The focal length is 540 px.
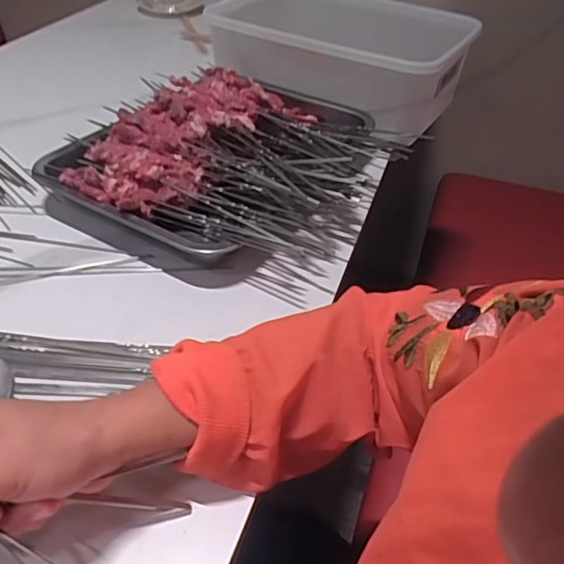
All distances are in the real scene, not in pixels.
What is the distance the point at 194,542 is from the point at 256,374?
108 millimetres

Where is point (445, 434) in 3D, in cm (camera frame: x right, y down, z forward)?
(7.4, 6.9, 24.6)

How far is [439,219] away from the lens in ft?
3.905

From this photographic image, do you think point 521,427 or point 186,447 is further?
point 186,447

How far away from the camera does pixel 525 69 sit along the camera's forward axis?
1117 millimetres

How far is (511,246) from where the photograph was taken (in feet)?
4.297

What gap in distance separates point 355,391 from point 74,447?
6.85 inches

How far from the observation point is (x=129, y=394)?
31.2 cm

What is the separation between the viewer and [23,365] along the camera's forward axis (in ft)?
1.372

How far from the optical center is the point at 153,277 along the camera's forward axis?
50.9 centimetres

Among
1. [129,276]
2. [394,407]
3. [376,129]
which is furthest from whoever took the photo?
[376,129]

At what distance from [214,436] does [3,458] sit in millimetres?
110

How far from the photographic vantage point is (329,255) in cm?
54.3

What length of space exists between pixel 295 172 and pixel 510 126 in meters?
0.920

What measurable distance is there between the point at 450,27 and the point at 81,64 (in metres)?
0.828

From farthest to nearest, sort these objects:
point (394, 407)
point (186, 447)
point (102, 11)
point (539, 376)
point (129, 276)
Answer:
1. point (102, 11)
2. point (129, 276)
3. point (394, 407)
4. point (186, 447)
5. point (539, 376)

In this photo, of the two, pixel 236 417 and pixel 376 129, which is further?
pixel 376 129

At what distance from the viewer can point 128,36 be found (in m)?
1.201

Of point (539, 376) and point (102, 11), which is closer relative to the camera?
point (539, 376)

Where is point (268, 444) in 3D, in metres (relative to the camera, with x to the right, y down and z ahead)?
(-0.008, 0.096, 0.321)

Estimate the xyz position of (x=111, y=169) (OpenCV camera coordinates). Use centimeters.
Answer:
(-17.9, -11.8, 56.6)

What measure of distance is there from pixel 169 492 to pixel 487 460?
0.683 ft

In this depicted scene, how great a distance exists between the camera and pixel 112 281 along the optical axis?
0.506 meters
